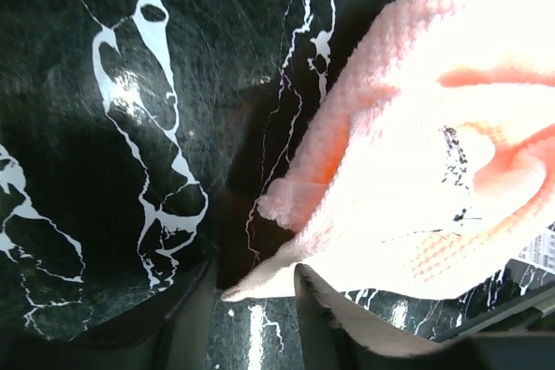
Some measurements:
Report the distance the white barcode tag at <537, 254> lies ahead of the fingertips along the gripper's heading. Use a full sentence.
Ignoring sideways offset, the white barcode tag at <537, 254> is ahead of the fingertips along the gripper's axis by 116 mm.
Report the distance the towel at <416, 185> lies ahead of the fingertips along the gripper's heading. Use a full sentence.
Ignoring sideways offset, the towel at <416, 185> is ahead of the fingertips along the gripper's axis by 8 mm.
L/R offset to the towel at <416, 185> from the tips? Use a full sentence.
The left-right offset of the towel at <416, 185> with respect to the end effector is 56 mm to the right.
If I wanted my jaws lined up with the white barcode tag at <537, 254>, how far would I slide sideways? Use a full sentence.
Compared with the fingertips, the white barcode tag at <537, 254> sits off to the side by 260 mm to the right.
